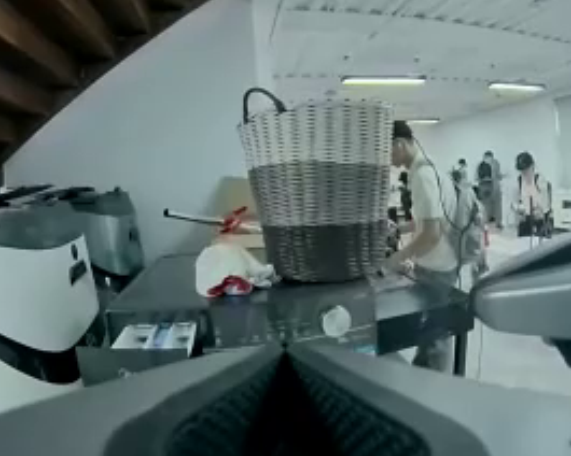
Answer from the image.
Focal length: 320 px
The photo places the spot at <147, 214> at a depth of 196 cm.
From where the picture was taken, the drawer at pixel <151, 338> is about 63 cm away.
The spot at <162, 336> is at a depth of 64 cm.
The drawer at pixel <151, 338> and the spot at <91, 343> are 51 cm apart.
